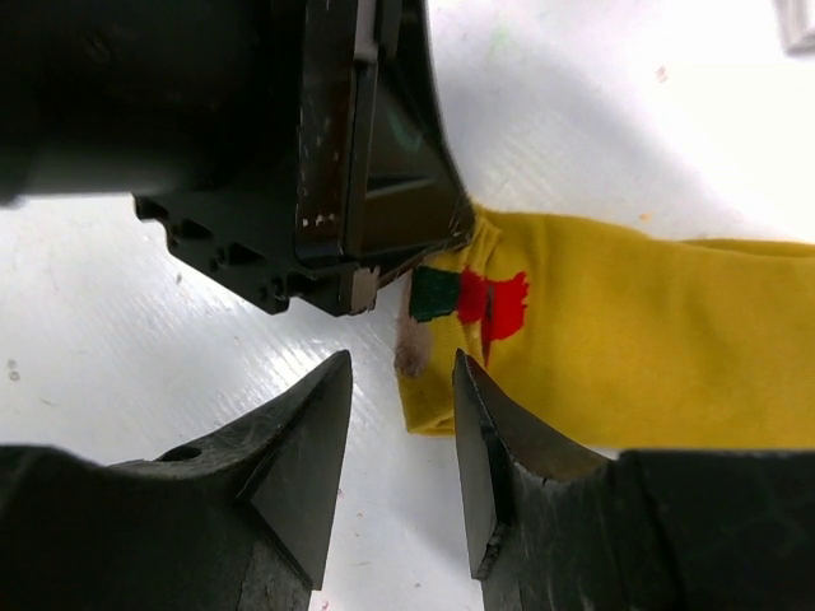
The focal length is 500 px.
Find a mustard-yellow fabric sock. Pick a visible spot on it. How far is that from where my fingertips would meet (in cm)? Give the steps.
Where the fingertips would meet: at (399, 365), depth ≈ 14.9 cm
Mustard-yellow fabric sock: at (634, 340), depth ≈ 17.1 cm
Forward = object depth - fingertip depth = 17.1 - 14.9 = 2.2 cm
Right of the fingertips ≈ 8.0 cm
Down from the fingertips ≈ -0.6 cm
Total distance = √(forward² + right² + down²) = √(2.2² + 8.0² + (-0.6)²) = 8.3 cm
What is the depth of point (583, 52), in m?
0.19
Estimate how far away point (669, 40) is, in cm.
19.0
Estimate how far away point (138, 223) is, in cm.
21.0
